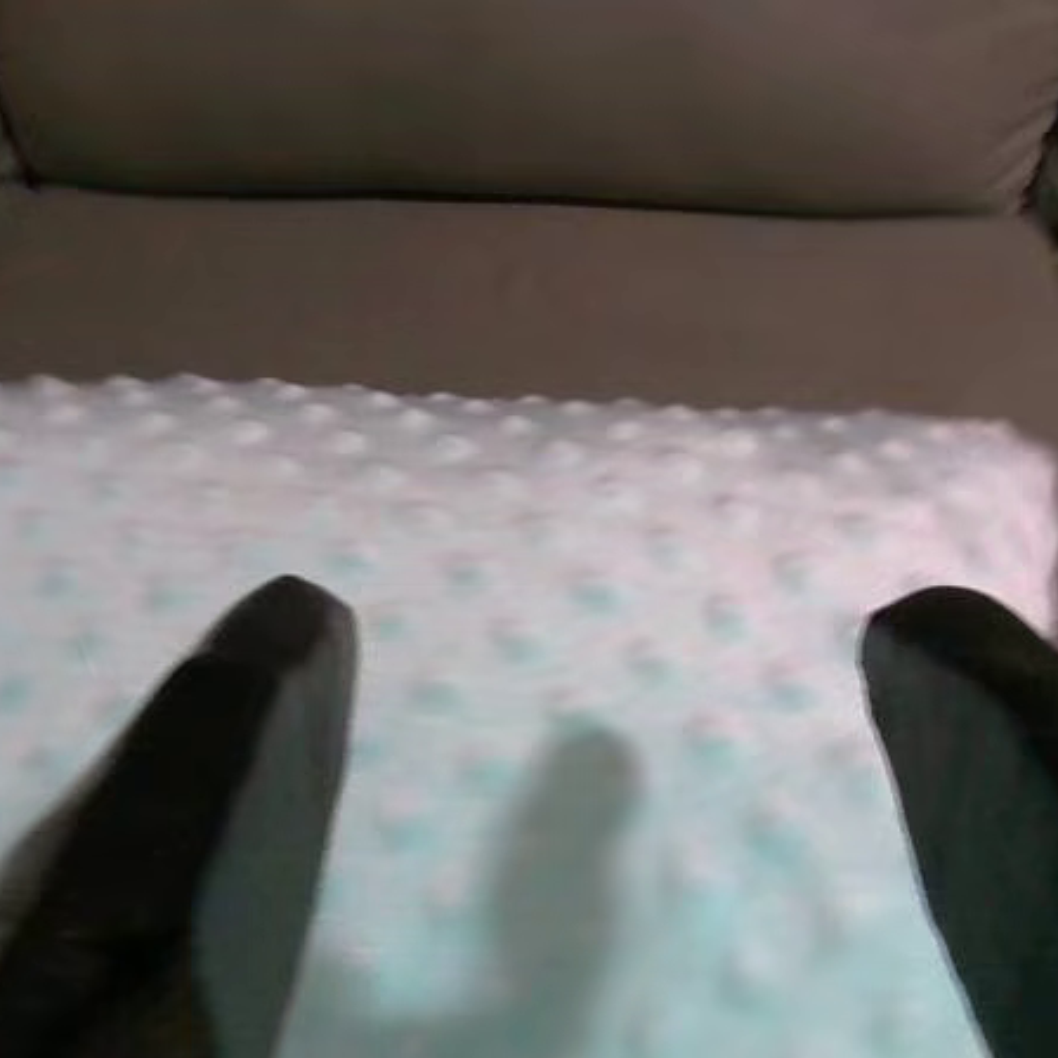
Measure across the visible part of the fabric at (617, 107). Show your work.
Physical size ≈ 52.2 cm
Endpoints: (5, 107), (1054, 107)
Size in the image = 1054 - 5 = 1049 px
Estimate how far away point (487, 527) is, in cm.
19.1
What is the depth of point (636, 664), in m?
0.170
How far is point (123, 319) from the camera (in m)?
0.446
